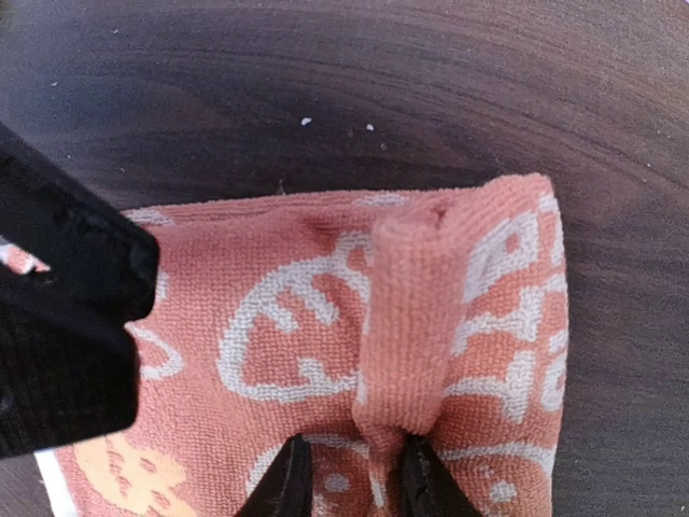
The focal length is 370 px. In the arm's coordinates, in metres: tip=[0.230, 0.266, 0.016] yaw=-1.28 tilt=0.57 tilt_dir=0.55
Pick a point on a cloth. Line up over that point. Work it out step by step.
Cloth: pixel (352, 320)
Spot straight below the gripper: (355, 451)
Offset right in the image ≈ 0.002 m
Offset up in the image ≈ 0.038 m
Image right, in the arm's axes = (cos(yaw), sin(yaw)) = (cos(-1.28), sin(-1.28)) = (0.287, -0.958)
Image up, in the arm's axes = (-sin(yaw), cos(yaw)) = (0.958, 0.287)
Move = offset right · image right + offset up · image up = 0.002 · (0.287, -0.958) + 0.038 · (0.958, 0.287) = (0.037, 0.009) m
New position = tip + move = (0.230, 0.266) + (0.037, 0.009) = (0.267, 0.275) m
Distance to move = √(0.037² + 0.009²) = 0.038 m
Lined up before the move (within 0.02 m)? 0.038 ≥ 0.02, so no
